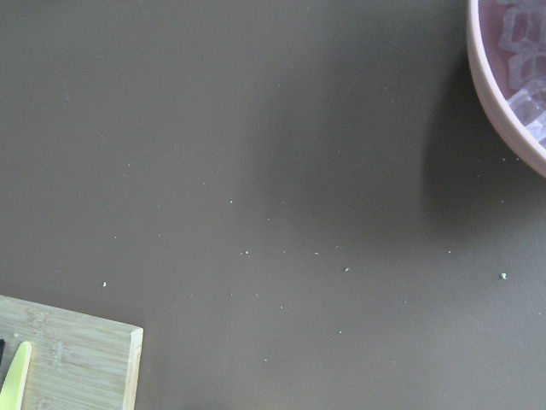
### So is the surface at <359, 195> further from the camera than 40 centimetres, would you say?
nope

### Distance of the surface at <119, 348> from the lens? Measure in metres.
0.298 metres

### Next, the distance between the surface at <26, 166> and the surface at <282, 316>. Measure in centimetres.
25.8 centimetres

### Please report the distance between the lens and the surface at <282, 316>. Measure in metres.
0.287 metres

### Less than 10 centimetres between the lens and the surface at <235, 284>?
nope

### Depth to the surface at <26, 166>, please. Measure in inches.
13.6 inches

